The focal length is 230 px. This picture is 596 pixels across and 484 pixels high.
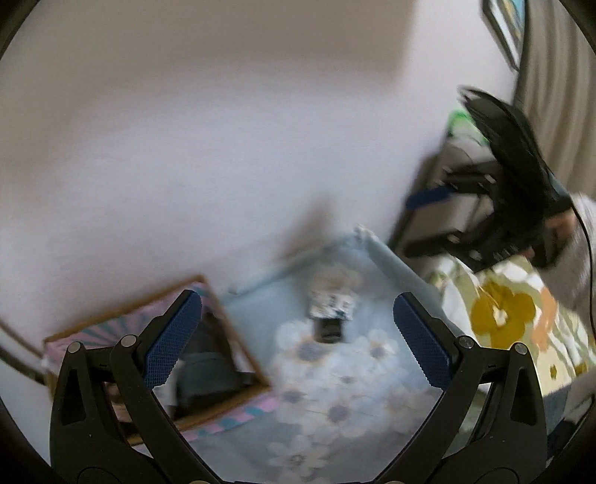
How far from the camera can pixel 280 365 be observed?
13.22 inches

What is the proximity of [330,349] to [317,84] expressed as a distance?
40.7 centimetres

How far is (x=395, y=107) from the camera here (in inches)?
12.41

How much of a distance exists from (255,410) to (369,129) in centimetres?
45.5

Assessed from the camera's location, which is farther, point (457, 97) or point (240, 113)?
point (457, 97)

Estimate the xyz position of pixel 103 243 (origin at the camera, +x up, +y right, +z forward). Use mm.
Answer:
(-2, -212, 185)

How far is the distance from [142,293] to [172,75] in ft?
0.891

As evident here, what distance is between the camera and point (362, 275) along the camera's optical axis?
465 millimetres

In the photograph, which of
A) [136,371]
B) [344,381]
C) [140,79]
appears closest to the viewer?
[136,371]

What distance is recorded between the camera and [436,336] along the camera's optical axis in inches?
2.72

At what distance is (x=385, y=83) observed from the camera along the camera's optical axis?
0.881 ft

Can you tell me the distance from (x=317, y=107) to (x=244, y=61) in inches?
4.34

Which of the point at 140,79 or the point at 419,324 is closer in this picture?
the point at 419,324

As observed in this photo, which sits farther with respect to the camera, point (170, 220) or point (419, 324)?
point (170, 220)

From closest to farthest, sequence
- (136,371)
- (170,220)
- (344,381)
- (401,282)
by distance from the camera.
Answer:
(136,371)
(170,220)
(344,381)
(401,282)

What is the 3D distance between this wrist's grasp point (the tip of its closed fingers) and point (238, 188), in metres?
0.177

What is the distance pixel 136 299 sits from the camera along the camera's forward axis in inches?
10.08

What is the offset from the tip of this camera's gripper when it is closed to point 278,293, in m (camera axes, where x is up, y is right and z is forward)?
(-0.064, -0.034, 0.294)

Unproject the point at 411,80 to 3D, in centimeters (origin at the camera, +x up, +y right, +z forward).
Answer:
(28.1, 19.9, 29.0)

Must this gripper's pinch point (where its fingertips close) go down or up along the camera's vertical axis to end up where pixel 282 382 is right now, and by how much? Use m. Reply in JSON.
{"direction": "down", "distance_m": 0.193}

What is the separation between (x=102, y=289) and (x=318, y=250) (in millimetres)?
392

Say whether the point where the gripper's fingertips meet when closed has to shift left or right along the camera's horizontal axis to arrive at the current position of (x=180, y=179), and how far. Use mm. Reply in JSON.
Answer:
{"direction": "left", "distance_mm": 119}

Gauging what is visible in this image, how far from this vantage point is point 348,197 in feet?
1.340

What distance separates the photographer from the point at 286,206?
331 mm

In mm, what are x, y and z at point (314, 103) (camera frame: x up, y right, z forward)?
(165, 21, 238)

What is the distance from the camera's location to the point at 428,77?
0.306m
